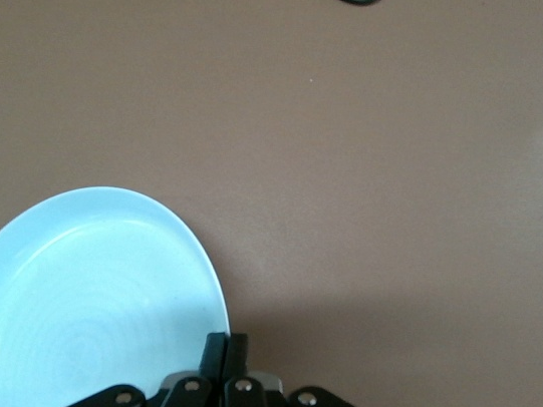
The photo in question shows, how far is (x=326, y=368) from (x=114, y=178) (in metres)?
0.17

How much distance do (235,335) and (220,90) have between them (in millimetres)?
164

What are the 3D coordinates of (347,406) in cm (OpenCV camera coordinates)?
(2.1, 5.7, 10.7)

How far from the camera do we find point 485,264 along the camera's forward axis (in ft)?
0.80

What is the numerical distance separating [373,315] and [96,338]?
0.512 feet

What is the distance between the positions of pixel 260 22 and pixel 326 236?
0.15 meters

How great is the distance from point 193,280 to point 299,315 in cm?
7.6

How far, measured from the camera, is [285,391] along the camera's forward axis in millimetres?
220

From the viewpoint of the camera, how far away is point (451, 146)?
0.26m

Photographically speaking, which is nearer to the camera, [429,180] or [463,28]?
[429,180]

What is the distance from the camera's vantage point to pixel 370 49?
26.7 cm

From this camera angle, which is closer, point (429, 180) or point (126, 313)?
point (126, 313)

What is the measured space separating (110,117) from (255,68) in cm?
9.9

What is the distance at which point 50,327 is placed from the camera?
0.646 feet

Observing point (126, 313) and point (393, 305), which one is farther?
point (393, 305)

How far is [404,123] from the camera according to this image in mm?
258

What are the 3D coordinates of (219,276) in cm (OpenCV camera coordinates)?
(-3.2, 4.4, 23.1)

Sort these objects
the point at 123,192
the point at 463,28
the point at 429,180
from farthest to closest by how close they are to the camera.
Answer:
the point at 463,28, the point at 429,180, the point at 123,192

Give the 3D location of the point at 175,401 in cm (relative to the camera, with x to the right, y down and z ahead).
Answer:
(-2.8, 5.7, 10.8)

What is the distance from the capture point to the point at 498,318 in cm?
23.6

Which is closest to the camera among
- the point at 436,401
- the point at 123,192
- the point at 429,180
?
the point at 123,192

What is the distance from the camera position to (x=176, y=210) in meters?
0.24

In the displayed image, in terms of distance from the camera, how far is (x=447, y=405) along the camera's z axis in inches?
8.83
